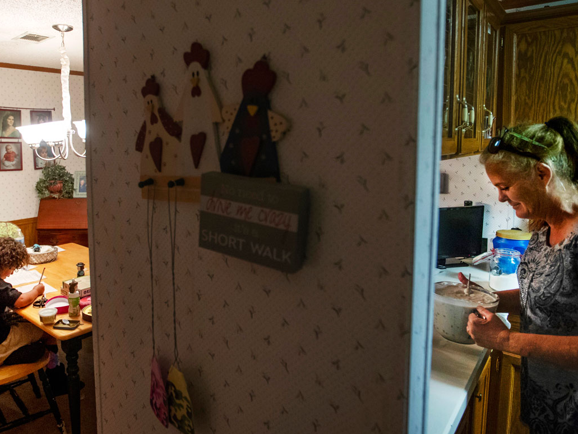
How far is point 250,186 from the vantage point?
88cm

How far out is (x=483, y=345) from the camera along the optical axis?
4.81 ft

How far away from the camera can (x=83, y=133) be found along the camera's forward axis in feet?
8.69

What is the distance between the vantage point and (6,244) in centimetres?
241

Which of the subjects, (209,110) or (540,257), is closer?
(209,110)

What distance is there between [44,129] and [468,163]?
9.33 ft

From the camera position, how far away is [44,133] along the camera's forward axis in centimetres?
286

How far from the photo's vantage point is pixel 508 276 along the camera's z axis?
2.63 metres

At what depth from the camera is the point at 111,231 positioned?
1.27 meters

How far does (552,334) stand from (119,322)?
4.14 feet

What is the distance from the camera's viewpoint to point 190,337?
1.09 m

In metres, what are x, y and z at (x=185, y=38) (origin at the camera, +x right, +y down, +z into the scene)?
(-0.24, -0.41, 1.01)

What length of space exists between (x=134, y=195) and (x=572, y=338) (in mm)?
1219

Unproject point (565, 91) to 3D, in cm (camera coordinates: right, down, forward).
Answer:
(146, -67, 253)

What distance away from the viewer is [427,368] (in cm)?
86

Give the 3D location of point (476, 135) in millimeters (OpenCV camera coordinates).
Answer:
(849, -375, 2130)

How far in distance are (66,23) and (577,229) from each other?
11.8ft

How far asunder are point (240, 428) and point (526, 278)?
1037mm

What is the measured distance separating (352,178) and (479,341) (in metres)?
0.95

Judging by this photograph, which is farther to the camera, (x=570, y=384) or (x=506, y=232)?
(x=506, y=232)

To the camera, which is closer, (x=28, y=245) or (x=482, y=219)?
(x=482, y=219)

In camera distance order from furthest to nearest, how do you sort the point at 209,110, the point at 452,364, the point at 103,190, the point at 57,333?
the point at 57,333 → the point at 452,364 → the point at 103,190 → the point at 209,110

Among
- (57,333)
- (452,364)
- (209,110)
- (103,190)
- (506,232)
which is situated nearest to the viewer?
(209,110)
